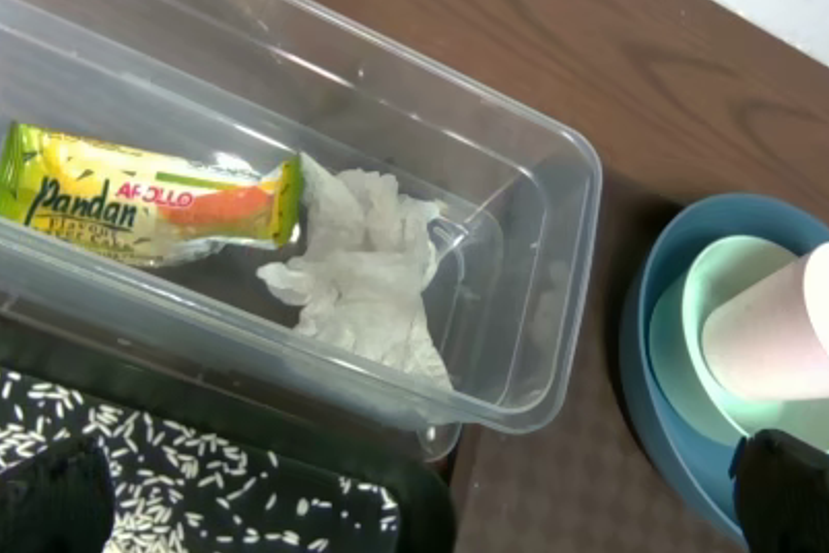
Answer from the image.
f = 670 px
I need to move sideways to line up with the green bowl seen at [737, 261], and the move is 18 cm right.
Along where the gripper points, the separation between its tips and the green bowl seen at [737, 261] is 25 cm.
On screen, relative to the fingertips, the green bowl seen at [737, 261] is higher.
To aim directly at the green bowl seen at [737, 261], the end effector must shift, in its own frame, down.
